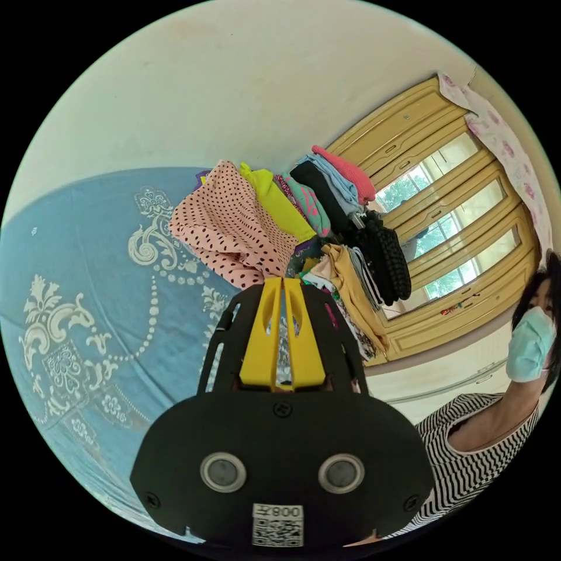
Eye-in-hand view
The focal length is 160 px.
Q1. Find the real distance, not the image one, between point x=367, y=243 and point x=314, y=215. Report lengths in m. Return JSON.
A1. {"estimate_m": 0.324}

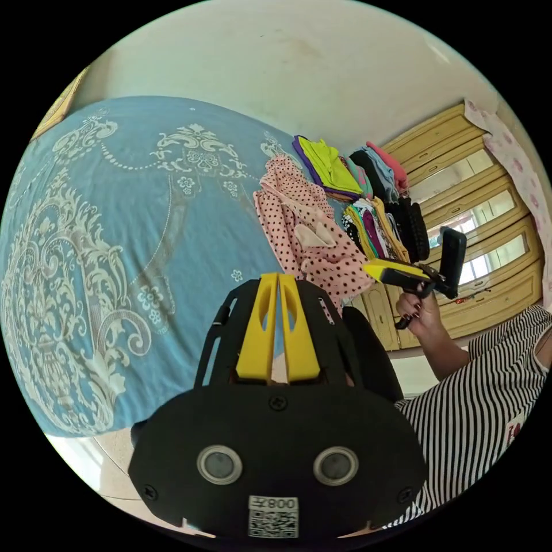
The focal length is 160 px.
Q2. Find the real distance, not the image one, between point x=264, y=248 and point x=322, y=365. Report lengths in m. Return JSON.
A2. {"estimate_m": 0.354}

